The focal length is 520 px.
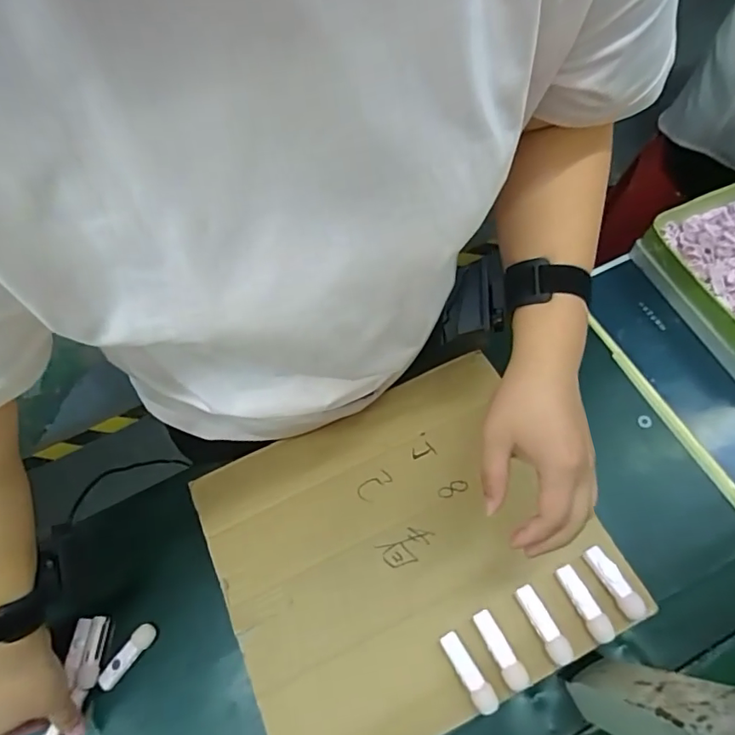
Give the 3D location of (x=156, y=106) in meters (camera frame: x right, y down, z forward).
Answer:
(-0.079, -0.097, 0.192)

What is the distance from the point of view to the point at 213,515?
0.52 m

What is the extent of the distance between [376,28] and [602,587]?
0.47 metres

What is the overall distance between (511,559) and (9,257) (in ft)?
1.47

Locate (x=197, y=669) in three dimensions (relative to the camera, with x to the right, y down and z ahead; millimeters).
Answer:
(-171, 304, 521)

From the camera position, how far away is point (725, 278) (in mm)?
629

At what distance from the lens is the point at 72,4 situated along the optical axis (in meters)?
0.16

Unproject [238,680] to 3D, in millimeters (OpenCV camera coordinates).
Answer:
(-130, 315, 522)

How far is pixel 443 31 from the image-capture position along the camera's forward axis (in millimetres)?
211

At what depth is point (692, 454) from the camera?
1.925 feet

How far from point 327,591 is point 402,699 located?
0.11 meters

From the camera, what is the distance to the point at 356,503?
20.57 inches

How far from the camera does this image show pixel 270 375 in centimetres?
39.9

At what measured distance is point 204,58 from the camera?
0.19 meters

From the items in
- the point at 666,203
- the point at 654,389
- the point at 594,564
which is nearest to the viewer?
the point at 594,564

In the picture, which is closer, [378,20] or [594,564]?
[378,20]

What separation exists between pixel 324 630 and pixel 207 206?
39.2 cm

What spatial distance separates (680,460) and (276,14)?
1.961 feet

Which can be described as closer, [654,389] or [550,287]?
[550,287]

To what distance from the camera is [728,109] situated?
0.92m

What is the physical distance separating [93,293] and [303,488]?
345 millimetres

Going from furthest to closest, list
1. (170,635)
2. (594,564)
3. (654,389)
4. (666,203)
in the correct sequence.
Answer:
(666,203) > (654,389) > (170,635) > (594,564)

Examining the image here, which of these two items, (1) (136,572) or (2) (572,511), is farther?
(1) (136,572)
